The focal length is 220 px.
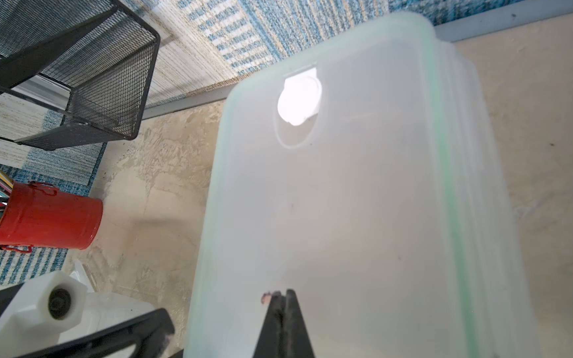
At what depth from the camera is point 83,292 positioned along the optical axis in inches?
5.89

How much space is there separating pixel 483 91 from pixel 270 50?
0.703 ft

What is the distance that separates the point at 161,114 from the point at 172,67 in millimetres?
109

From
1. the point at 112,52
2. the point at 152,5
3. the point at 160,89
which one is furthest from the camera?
the point at 160,89

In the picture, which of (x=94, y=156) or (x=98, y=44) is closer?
(x=98, y=44)

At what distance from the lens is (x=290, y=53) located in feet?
0.887

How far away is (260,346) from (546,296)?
0.147 metres

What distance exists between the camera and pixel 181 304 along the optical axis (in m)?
0.243

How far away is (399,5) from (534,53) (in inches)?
4.14

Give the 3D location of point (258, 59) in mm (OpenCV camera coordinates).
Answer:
(-37, -144, 289)

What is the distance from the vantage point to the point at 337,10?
214mm

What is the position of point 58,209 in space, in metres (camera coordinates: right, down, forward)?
(-0.383, 0.047, 0.366)

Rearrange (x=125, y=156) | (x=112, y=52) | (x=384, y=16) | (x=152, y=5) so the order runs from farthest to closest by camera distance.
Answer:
(x=125, y=156) > (x=112, y=52) > (x=152, y=5) > (x=384, y=16)

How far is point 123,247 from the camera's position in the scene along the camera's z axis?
0.342 meters

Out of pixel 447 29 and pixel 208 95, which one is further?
pixel 208 95

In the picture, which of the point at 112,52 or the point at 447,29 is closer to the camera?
the point at 447,29

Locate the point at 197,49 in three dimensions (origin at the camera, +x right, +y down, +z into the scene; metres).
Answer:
(-0.118, -0.160, 0.296)

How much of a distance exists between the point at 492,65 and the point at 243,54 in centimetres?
24.8

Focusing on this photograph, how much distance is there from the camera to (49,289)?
0.435ft

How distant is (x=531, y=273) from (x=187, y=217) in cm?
30.1

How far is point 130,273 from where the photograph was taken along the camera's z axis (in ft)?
1.021

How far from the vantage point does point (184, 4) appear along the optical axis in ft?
0.795

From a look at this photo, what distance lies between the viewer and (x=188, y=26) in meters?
0.267
